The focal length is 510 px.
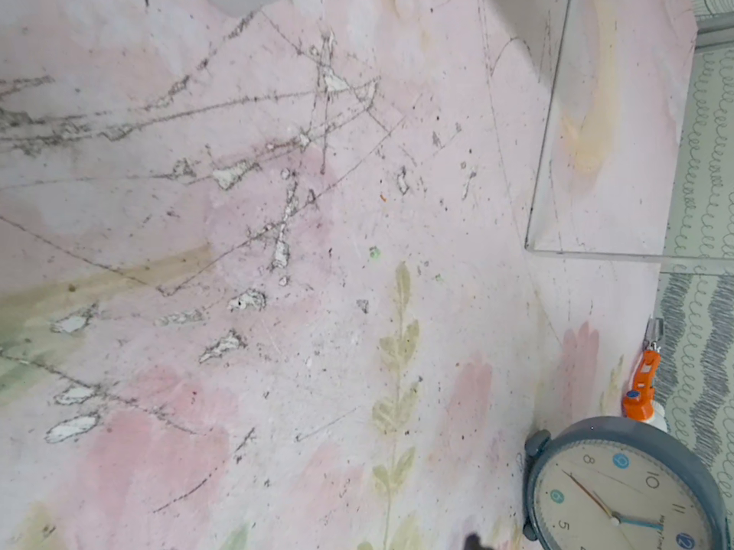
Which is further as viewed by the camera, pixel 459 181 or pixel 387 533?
pixel 459 181

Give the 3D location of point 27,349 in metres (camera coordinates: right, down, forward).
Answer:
(-0.096, 0.020, 0.138)

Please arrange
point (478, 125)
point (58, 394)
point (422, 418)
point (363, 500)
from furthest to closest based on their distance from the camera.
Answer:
point (478, 125) > point (422, 418) > point (363, 500) > point (58, 394)

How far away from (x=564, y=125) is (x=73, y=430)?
400mm

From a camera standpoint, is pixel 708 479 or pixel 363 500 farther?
pixel 708 479

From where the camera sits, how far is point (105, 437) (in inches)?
6.14

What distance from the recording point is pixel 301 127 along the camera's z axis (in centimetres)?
21.3

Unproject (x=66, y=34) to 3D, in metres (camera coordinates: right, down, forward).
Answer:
(-0.086, -0.064, 0.141)

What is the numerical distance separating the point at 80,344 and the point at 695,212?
0.851 metres

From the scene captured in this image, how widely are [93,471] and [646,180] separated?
25.41 inches

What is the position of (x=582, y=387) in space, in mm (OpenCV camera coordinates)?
(205, 102, 513)

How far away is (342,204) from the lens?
234mm

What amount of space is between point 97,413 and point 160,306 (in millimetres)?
37

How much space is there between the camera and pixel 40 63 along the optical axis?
0.137 meters

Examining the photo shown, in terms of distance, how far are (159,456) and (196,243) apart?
0.231 feet

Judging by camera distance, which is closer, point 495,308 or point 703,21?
point 495,308

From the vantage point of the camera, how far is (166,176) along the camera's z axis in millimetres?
167

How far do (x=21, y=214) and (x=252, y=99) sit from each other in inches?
3.54

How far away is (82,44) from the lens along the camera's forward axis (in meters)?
0.145

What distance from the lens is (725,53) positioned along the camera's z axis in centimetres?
81.6

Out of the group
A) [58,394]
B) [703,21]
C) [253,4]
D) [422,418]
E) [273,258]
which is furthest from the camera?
[703,21]

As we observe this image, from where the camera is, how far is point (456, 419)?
0.328 meters

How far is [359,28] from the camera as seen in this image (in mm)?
236
